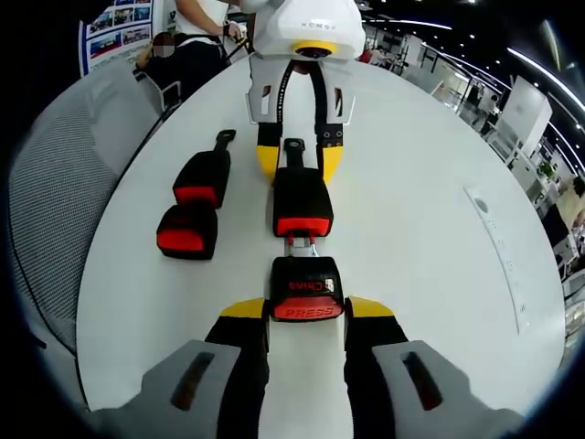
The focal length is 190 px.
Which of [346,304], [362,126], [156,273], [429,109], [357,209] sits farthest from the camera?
[429,109]

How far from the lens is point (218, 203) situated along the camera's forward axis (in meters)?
0.178

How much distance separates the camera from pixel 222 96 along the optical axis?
380mm

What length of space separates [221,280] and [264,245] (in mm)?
49

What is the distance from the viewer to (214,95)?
38.8 centimetres

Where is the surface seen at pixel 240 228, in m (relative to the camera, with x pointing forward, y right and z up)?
(0.176, -0.055, -0.010)

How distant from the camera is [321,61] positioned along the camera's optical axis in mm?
134

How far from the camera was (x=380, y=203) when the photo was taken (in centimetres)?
21.8

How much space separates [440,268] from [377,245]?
8.7 cm

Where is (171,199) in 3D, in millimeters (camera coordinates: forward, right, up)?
(187, -146, 20)

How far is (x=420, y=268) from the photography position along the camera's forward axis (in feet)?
0.557

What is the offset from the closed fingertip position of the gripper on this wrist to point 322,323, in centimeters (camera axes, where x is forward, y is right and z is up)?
(0.8, 1.4, -2.0)

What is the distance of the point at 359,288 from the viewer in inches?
6.04

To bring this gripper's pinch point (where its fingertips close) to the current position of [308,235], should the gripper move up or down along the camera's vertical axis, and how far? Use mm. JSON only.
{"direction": "up", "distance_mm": 46}

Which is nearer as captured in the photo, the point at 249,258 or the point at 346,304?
the point at 346,304

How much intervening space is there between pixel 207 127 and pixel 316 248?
0.917 feet

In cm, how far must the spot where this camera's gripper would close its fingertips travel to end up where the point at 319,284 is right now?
1.9

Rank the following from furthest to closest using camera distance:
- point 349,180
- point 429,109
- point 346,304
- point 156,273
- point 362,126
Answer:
point 429,109 > point 362,126 > point 349,180 > point 156,273 > point 346,304

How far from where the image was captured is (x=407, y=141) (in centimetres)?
32.6

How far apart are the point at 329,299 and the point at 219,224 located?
121mm

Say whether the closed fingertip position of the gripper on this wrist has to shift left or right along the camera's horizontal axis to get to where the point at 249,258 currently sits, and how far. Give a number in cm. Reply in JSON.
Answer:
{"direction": "left", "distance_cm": 4.6}

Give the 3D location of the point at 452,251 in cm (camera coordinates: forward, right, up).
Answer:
(18.7, 19.5, -4.2)

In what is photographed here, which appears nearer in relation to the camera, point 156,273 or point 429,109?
point 156,273

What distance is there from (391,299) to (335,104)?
18.8cm

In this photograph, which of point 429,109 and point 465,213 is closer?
point 465,213

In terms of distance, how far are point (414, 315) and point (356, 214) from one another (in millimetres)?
121

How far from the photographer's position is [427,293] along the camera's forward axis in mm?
153
